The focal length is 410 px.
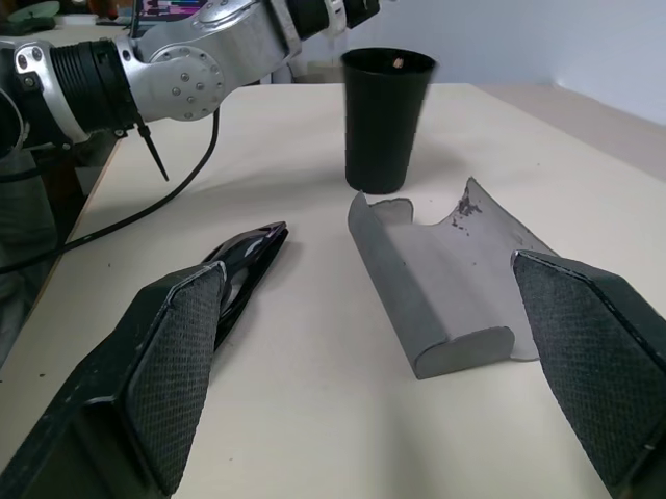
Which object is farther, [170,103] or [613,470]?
[170,103]

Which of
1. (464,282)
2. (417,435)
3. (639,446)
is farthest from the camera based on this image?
(464,282)

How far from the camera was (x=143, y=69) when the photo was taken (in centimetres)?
27.6

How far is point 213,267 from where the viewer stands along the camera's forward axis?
9.4cm

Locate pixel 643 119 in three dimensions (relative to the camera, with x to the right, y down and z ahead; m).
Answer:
(0.502, -0.211, 0.656)

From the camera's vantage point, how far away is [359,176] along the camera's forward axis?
1.328 feet

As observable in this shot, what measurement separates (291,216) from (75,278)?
0.171 meters

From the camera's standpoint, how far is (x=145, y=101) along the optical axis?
0.943 feet

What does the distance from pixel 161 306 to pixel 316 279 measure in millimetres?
225

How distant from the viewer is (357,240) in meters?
0.325

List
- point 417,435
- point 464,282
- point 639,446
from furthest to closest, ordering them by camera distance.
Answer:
1. point 464,282
2. point 417,435
3. point 639,446

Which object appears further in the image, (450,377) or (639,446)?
(450,377)

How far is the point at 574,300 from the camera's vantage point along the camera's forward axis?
77mm

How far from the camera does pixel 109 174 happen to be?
1.363 feet

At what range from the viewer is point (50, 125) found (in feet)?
0.895

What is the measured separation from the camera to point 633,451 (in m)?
0.063

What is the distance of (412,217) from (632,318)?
0.968ft

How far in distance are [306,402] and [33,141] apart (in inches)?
9.94

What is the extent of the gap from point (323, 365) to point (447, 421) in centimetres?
7.1

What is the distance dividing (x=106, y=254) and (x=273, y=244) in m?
0.127

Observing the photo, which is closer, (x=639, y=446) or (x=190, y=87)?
(x=639, y=446)

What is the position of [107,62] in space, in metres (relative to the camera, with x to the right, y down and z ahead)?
(-0.149, -0.125, 0.271)

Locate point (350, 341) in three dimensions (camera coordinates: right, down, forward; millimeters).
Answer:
(12, 55, 246)
